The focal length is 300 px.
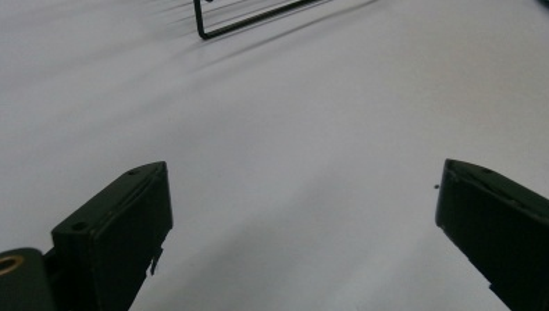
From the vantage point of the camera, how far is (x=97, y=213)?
0.208 ft

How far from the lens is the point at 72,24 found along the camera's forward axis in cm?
22.0

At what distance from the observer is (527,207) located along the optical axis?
0.07 meters

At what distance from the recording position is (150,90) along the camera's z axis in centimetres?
18.9

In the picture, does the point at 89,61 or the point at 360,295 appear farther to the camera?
the point at 89,61

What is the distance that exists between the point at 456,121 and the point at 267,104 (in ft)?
0.41

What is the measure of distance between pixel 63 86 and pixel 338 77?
17.8 cm

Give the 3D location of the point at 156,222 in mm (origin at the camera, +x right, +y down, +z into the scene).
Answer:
(-32, 18, 81)

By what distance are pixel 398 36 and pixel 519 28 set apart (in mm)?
127

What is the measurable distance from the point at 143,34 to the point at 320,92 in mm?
137

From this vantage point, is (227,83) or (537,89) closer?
(227,83)

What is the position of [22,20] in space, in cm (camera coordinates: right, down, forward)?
(-18.4, -9.9, 21.8)

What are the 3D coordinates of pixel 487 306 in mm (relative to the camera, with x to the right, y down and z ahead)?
(93, 66, 132)

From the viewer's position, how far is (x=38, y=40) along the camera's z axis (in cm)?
20.6

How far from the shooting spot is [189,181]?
0.506ft

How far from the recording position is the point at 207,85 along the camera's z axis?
0.20 meters

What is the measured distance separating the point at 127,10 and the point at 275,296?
237mm

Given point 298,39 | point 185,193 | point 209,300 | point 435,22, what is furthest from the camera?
point 435,22

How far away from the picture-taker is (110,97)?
0.598 feet

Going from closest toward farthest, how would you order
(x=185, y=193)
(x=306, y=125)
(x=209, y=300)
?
(x=209, y=300), (x=185, y=193), (x=306, y=125)

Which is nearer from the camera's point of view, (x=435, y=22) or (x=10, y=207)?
(x=10, y=207)

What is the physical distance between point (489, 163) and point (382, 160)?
0.219 feet

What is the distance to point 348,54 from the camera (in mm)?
229
